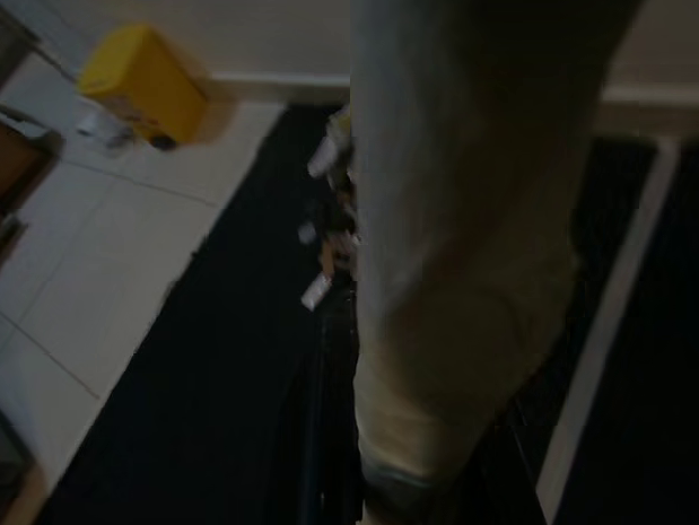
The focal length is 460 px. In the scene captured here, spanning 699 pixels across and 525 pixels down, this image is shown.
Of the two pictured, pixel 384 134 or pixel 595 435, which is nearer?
pixel 384 134

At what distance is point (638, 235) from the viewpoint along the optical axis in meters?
0.74

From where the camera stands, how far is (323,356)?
3.09 inches

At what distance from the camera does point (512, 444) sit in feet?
0.25

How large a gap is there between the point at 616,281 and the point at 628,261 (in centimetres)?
4.0

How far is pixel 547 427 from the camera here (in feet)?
2.22

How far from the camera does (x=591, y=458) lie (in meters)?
0.64

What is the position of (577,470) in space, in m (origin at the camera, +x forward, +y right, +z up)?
(0.639, 0.322, -0.293)

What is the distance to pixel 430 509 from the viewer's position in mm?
68

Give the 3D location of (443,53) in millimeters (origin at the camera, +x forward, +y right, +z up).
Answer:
(44, 9, 20)

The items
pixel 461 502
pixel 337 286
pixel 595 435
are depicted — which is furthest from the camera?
pixel 337 286

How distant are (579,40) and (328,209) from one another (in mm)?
921

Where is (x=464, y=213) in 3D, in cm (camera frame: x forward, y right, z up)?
(4.7, 1.2, 0.5)

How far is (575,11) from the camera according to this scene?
4.3cm

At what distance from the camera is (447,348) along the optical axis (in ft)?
0.17

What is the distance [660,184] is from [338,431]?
87.8 centimetres

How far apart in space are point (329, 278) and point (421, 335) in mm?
881

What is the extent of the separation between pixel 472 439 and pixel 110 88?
4.627ft

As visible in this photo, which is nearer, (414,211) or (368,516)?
(414,211)

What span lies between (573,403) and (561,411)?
0.80 inches

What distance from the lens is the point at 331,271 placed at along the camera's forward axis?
0.92 meters

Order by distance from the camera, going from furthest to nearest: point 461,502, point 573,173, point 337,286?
point 337,286 → point 461,502 → point 573,173

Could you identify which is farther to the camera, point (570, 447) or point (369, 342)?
point (570, 447)
